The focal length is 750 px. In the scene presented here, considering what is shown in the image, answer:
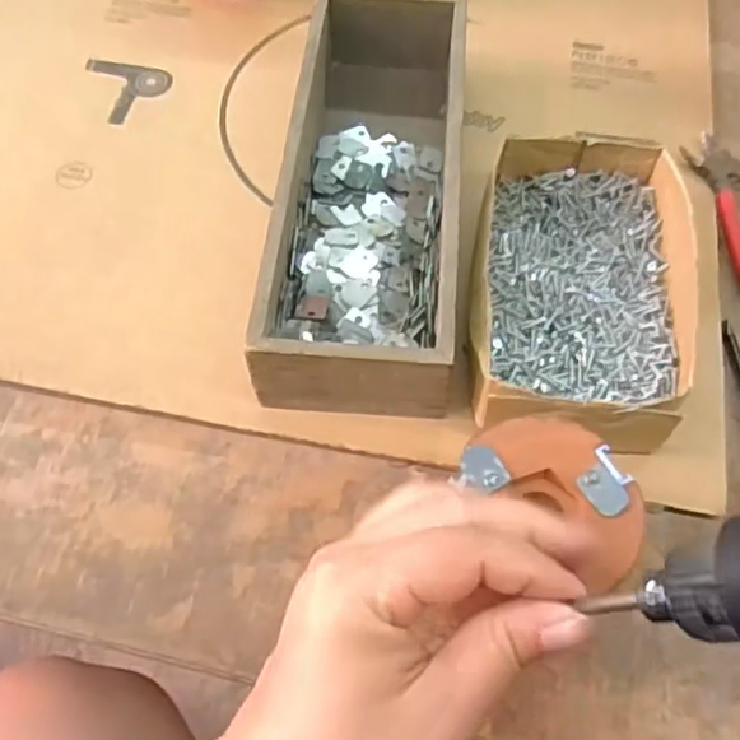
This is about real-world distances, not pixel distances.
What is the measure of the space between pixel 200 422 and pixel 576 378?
20.1 cm

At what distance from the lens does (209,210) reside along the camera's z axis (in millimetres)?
473

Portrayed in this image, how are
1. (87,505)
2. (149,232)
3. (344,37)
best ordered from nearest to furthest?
1. (87,505)
2. (149,232)
3. (344,37)

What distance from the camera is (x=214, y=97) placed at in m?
0.53

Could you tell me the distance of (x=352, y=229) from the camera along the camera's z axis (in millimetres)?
449

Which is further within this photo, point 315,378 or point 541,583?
point 315,378

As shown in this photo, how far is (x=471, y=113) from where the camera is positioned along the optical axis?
521mm

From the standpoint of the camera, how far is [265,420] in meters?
0.41

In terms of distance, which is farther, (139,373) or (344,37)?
(344,37)

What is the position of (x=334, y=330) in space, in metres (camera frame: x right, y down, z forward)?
(-0.019, -0.021, 0.405)

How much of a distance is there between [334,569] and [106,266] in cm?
30.8

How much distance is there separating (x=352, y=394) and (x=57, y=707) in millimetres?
317

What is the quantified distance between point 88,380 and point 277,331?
110mm

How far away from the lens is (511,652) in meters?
0.21

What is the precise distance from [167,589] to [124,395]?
0.11 metres

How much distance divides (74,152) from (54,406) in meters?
0.18

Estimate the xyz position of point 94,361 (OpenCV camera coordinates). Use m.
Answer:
(-0.151, -0.005, 0.418)

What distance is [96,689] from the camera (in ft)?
1.71

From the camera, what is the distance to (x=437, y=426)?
41.0 cm

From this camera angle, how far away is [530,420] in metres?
0.32

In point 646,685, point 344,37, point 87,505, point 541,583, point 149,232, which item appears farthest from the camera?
point 344,37

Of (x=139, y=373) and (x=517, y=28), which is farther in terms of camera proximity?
(x=517, y=28)

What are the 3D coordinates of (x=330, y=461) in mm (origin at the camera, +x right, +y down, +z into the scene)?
(-21, 50, 412)
